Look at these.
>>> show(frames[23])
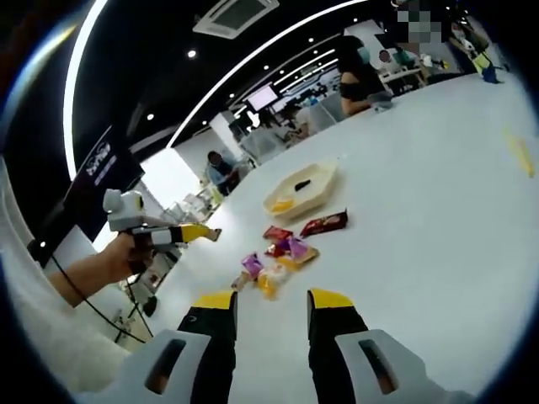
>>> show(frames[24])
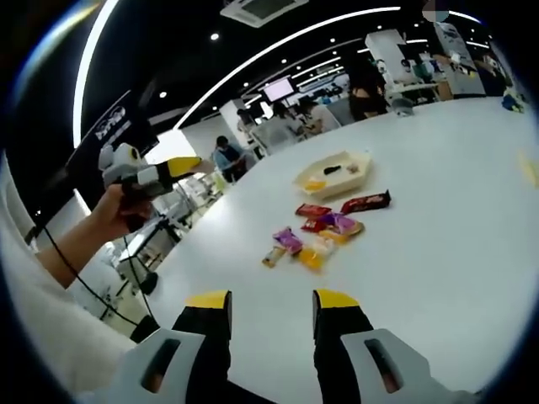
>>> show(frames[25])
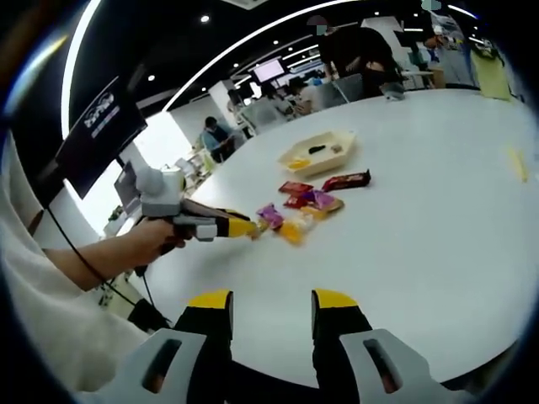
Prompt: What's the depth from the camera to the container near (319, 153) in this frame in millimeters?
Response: That's 459 millimeters.

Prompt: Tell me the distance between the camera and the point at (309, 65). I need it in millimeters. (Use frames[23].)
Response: I'd say 4294 millimeters.

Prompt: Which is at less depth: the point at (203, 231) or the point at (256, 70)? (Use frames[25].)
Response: The point at (203, 231) is closest.

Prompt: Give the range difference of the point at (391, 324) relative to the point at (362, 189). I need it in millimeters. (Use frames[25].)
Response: -165 millimeters, approximately.

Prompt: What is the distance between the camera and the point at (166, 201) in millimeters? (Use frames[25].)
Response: Depth: 218 millimeters.

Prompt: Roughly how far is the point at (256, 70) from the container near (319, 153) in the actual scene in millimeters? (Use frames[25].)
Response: About 2753 millimeters.

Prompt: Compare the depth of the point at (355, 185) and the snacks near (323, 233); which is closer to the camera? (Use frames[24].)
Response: Should be the snacks near (323, 233).

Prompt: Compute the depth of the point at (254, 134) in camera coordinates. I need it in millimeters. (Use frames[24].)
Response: I'd estimate 2034 millimeters.

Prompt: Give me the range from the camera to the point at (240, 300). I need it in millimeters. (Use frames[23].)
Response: Approximately 277 millimeters.

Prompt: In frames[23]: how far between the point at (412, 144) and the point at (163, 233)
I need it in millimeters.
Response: My estimate is 534 millimeters.

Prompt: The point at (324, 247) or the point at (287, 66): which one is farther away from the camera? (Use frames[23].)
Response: Looks like the point at (287, 66).

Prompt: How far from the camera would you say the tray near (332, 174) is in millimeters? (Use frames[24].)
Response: Maybe 451 millimeters.

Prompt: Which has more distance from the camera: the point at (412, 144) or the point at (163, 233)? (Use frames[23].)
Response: The point at (412, 144).

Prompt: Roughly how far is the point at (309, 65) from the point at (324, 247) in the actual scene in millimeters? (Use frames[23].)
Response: The distance is about 6275 millimeters.

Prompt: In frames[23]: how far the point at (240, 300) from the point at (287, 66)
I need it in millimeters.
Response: My estimate is 6188 millimeters.

